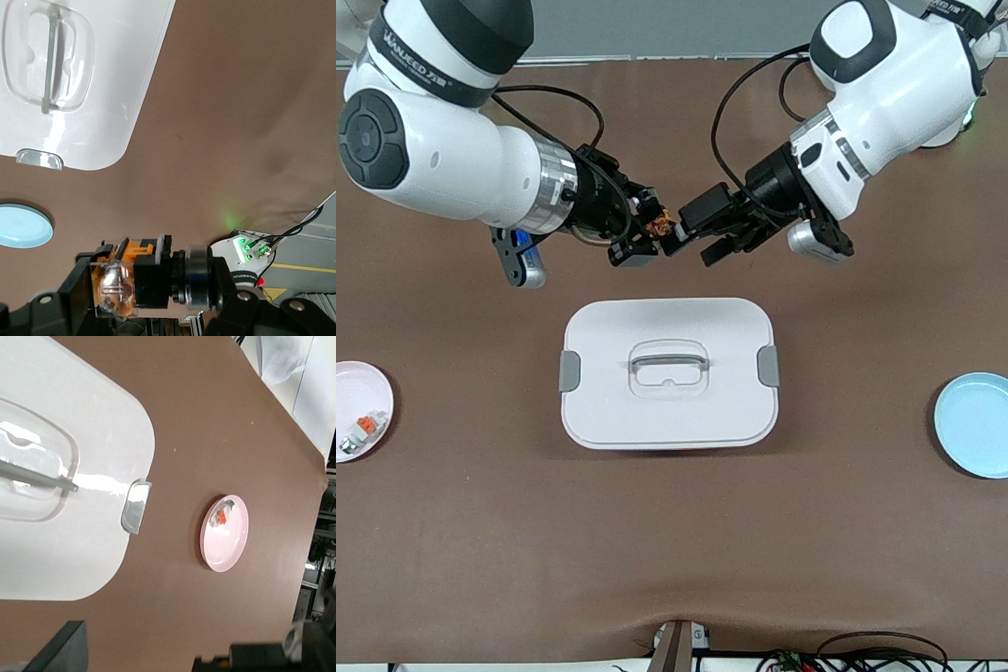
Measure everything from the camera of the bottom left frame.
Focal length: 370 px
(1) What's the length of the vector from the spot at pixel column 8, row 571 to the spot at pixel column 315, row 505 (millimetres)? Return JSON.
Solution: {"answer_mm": 1172}
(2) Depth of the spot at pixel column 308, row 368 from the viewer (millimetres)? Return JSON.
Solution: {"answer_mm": 1109}
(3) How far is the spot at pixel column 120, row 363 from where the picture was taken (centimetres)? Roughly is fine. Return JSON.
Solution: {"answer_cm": 58}
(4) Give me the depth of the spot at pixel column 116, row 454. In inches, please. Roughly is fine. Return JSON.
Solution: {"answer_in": 16}
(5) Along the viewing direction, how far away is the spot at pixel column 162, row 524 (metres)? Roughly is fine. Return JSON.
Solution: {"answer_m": 0.71}
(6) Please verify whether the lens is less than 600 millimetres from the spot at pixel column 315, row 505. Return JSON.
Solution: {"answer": false}
